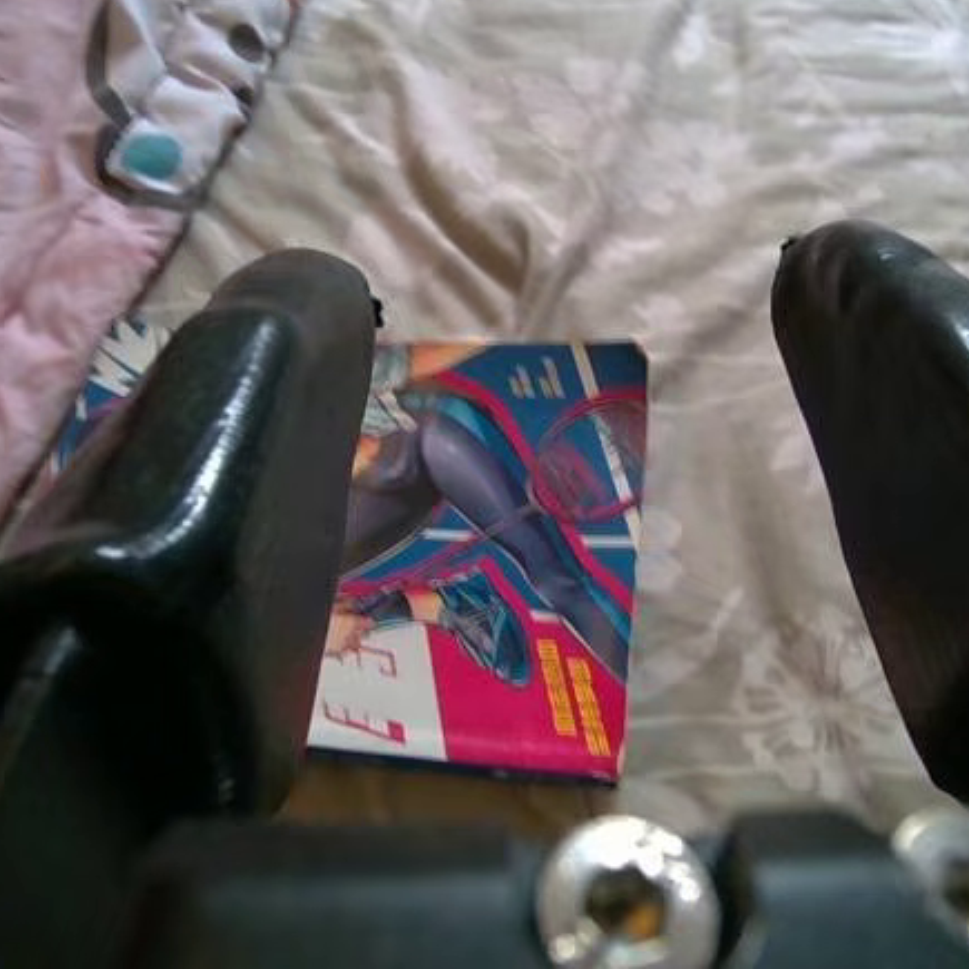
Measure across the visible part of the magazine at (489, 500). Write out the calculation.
True size ≈ 14.7 cm
Edges: (464, 765), (505, 346)
Apparent size = √((505 − 464)² + (765 − 346)²) = 421 px
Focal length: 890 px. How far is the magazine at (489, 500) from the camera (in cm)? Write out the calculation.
Depth = focal length × true size ÷ apparent size = 890 × 14.7 ÷ 421 = 31.1 cm
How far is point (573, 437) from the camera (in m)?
0.309
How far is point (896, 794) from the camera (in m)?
0.259
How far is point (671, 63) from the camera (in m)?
0.460
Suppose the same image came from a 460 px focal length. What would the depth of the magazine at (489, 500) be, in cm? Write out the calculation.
Depth = focal length × true size ÷ apparent size = 460 × 14.7 ÷ 421 = 16.1 cm
